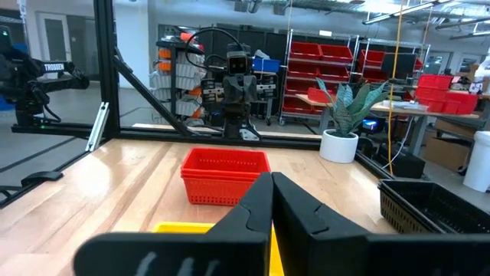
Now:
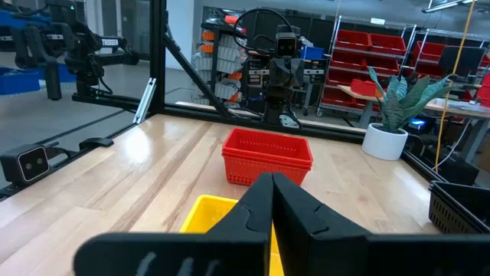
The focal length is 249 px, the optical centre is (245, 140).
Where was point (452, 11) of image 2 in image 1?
[386, 23]
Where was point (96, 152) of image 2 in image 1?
[42, 187]
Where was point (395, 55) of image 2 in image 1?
[344, 63]
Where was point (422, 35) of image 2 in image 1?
[364, 44]
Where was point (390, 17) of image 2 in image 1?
[335, 29]
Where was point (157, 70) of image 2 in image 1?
[109, 93]
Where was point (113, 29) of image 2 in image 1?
[61, 50]
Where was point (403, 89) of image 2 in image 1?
[349, 96]
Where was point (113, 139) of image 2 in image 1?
[63, 171]
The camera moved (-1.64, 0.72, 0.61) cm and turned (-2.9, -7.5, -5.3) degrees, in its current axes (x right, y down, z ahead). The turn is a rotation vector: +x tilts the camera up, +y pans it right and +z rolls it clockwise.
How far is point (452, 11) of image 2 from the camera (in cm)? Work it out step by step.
Same point in image 1: (386, 23)
Lens distortion: small
Without the rotation = (386, 23) rotated by (2.9, 7.5, 5.3) degrees = (450, 12)
Parallax in x = 450 - 452 = -2 px, too small to triangulate
Depth ≈ 378.3 cm
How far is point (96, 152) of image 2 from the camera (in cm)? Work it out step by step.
Same point in image 1: (42, 187)
Lens distortion: small
Without the rotation = (42, 187) rotated by (2.9, 7.5, 5.3) degrees = (90, 155)
Parallax in x = 90 - 96 = -6 px, too small to triangulate
Depth ≈ 48.6 cm
